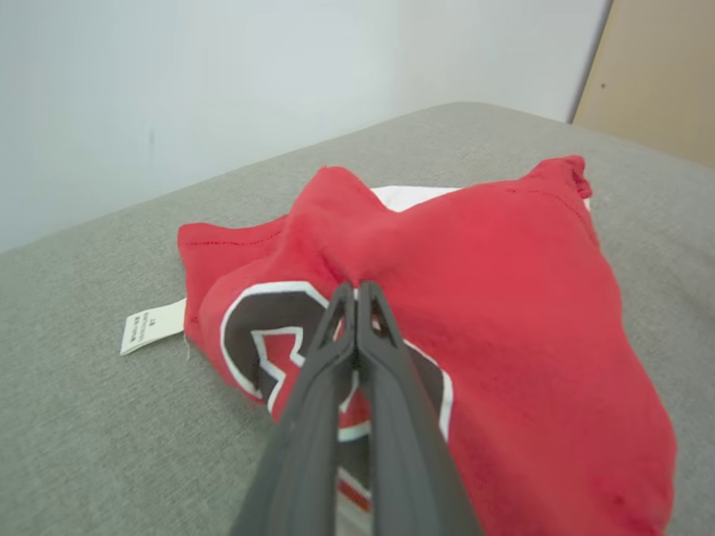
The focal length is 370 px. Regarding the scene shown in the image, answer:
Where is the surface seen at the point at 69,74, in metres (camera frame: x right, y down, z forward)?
(-0.276, -0.186, 0.327)

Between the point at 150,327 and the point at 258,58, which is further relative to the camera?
the point at 258,58

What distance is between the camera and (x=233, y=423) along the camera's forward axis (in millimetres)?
145

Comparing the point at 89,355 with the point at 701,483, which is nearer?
the point at 701,483

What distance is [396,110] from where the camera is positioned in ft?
2.111

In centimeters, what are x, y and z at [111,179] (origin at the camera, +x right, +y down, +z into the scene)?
(-27.5, -9.9, 39.2)

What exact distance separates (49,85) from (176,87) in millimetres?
119

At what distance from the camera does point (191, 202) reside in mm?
289

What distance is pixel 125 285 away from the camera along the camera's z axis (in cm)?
20.8

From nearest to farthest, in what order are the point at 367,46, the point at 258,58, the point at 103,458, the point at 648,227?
1. the point at 103,458
2. the point at 648,227
3. the point at 258,58
4. the point at 367,46

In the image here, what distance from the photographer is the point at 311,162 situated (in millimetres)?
350

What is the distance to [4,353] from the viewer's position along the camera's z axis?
0.167 meters

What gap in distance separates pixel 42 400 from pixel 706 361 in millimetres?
307

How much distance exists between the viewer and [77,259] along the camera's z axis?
233 millimetres

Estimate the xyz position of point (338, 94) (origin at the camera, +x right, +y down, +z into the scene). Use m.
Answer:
(-0.030, -0.268, 0.551)

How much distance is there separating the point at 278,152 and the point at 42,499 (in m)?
0.474

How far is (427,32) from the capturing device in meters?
0.611

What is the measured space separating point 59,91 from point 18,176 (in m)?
0.092

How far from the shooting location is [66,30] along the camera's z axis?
0.311 metres

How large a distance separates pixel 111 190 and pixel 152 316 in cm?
29.4

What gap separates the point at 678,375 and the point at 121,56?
1.658 ft

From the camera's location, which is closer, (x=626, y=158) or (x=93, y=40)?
(x=93, y=40)

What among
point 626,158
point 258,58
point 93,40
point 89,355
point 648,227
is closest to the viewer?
point 89,355
